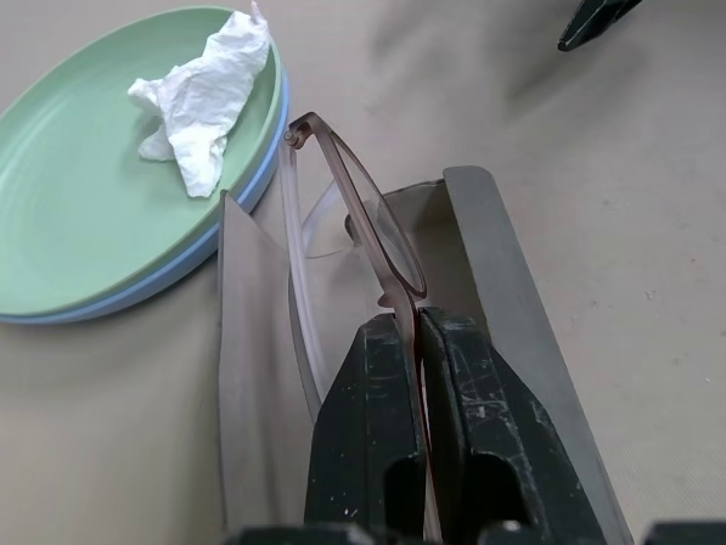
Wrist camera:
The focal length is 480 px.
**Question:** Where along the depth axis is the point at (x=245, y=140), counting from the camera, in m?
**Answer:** 0.22 meters

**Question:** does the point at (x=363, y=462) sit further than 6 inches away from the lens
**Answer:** Nope

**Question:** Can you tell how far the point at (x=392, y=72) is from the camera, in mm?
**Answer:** 236 millimeters

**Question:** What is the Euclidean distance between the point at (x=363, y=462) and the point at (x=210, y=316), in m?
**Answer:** 0.15 meters

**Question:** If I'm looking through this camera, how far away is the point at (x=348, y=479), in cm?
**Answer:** 6 centimeters

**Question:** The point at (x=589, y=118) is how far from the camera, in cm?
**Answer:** 20 centimeters

